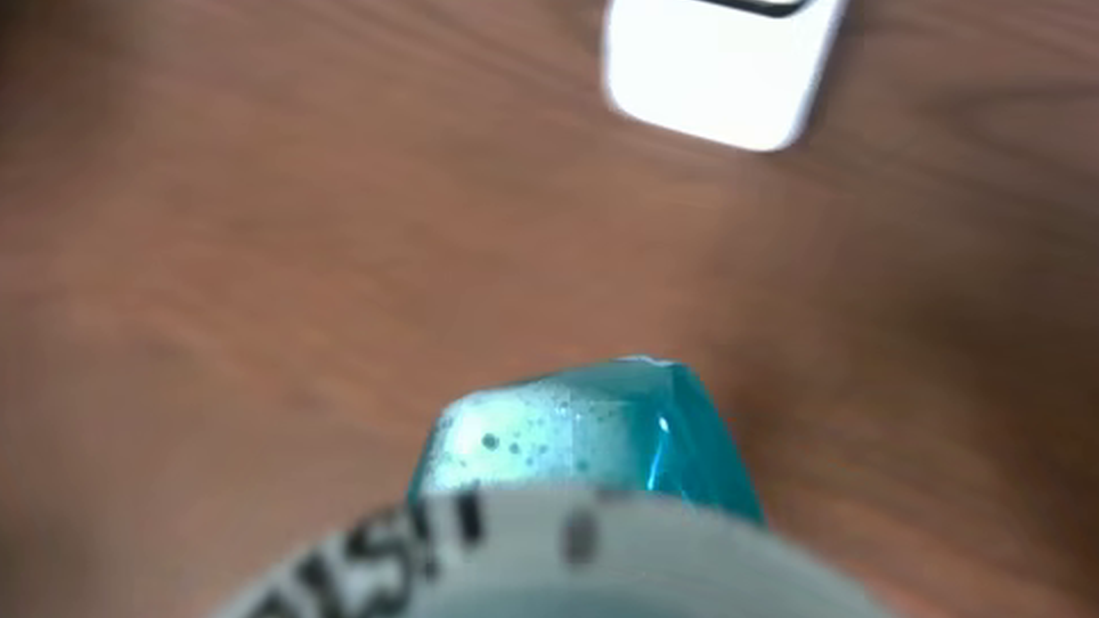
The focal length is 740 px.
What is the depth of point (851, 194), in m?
0.342
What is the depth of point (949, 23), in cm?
36.0
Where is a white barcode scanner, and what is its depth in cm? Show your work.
Location: (717, 44)
Endpoints: (605, 64), (824, 64)
Apparent size = 824 - 605 = 219 px
Actual size: about 9.1 cm
Depth = focal length * actual size / apparent size = 740 * 9.1 / 219 = 30.7 cm
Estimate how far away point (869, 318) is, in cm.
32.5
